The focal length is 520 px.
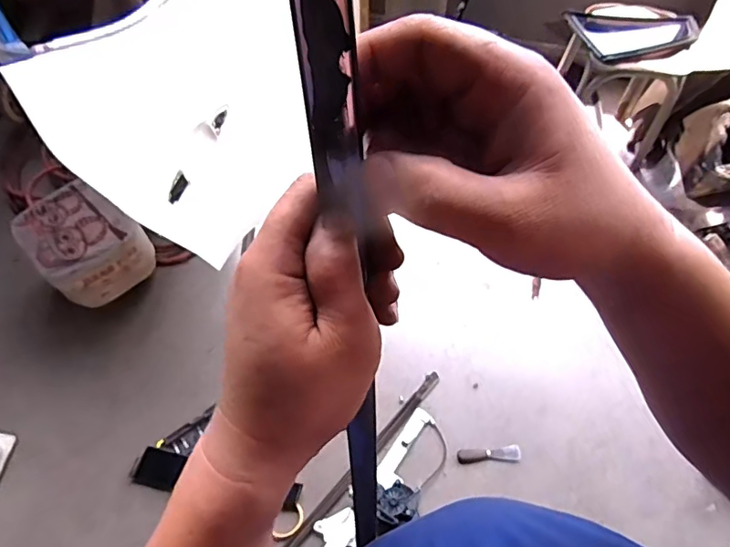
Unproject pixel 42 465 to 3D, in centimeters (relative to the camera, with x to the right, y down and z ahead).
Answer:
(-86.4, 51.6, 144.4)

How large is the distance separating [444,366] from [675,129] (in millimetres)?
1067

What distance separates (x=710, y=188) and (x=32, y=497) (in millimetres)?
2149

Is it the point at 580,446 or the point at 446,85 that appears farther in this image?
the point at 580,446

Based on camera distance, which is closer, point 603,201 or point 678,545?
point 603,201

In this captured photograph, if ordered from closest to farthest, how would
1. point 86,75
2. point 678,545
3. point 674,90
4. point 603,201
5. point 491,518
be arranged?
1. point 603,201
2. point 491,518
3. point 86,75
4. point 678,545
5. point 674,90

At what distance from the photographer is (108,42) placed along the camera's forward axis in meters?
0.86

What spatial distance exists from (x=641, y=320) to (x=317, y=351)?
15.9 cm

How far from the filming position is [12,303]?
1.77 m

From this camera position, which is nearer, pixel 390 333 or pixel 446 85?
pixel 446 85

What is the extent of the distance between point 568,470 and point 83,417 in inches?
53.39

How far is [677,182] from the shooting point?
1.68 metres

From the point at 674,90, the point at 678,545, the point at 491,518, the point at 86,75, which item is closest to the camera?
the point at 491,518

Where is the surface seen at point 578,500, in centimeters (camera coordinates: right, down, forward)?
(57.0, 60.8, 137.8)

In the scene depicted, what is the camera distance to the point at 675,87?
155.8 centimetres

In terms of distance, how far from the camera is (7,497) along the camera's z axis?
4.562 feet

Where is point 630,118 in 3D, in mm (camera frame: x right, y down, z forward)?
(975, -571, 1888)

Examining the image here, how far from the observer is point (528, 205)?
0.19 meters

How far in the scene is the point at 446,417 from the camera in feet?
4.85

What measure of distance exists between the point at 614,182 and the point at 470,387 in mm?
1391

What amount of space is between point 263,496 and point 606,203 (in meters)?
0.19

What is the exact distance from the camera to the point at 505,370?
154.4 centimetres

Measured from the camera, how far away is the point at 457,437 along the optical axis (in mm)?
1454
